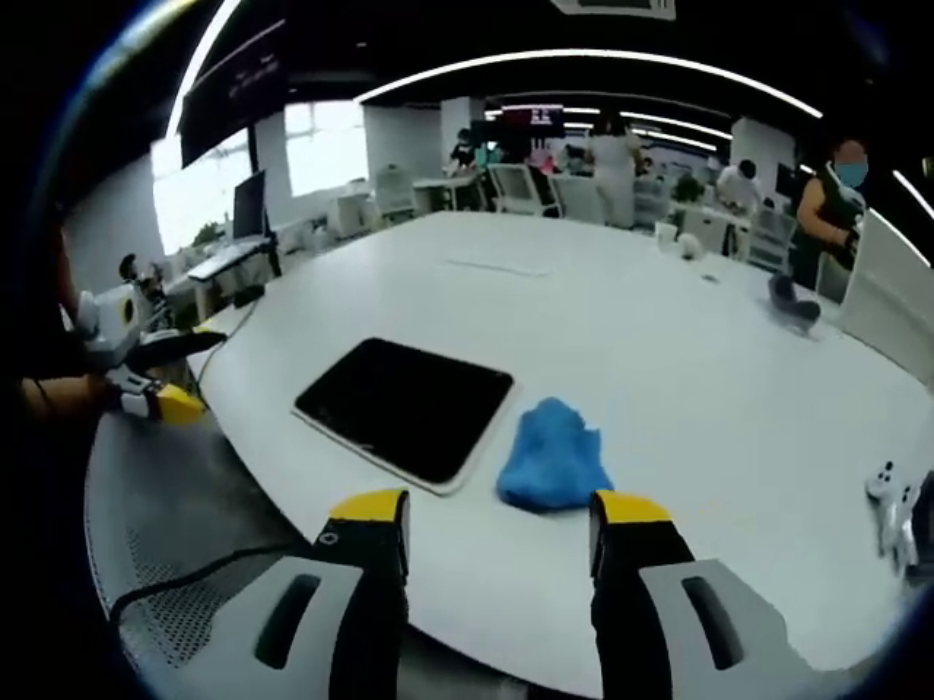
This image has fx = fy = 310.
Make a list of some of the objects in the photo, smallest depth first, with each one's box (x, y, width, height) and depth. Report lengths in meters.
blue cloth: [496, 398, 117, 114], 0.223 m
black tablet: [295, 338, 219, 155], 0.295 m
black computer monitor: [234, 171, 33, 68], 0.717 m
white paper cup: [655, 222, 22, 27], 0.754 m
office chair: [550, 175, 59, 50], 1.686 m
office chair: [633, 176, 38, 53], 1.976 m
office chair: [489, 163, 70, 53], 2.058 m
office chair: [374, 165, 40, 57], 3.234 m

